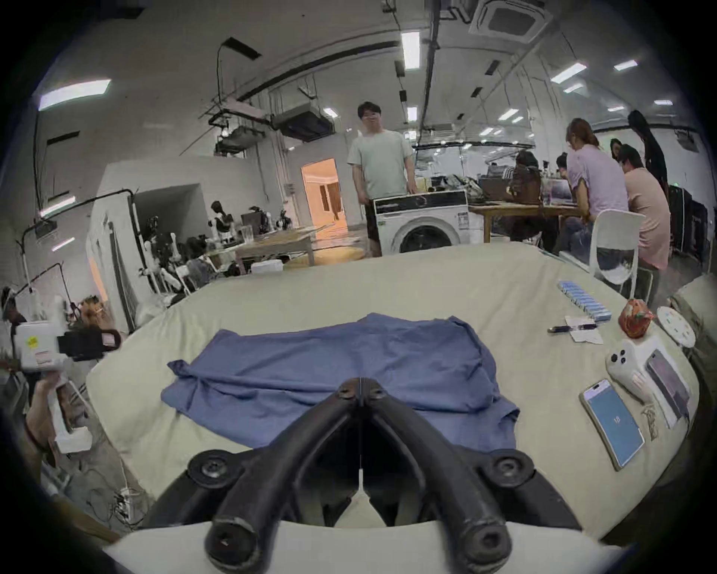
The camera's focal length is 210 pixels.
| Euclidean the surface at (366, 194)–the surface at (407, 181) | 0.39 m |
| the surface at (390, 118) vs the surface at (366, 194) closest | the surface at (366, 194) |
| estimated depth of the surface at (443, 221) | 1.19 m |
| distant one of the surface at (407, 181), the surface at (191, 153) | the surface at (191, 153) |
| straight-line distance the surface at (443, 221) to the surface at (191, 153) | 6.22 m |
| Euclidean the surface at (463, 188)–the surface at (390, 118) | 7.04 m |
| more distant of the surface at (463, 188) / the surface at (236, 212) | the surface at (236, 212) |
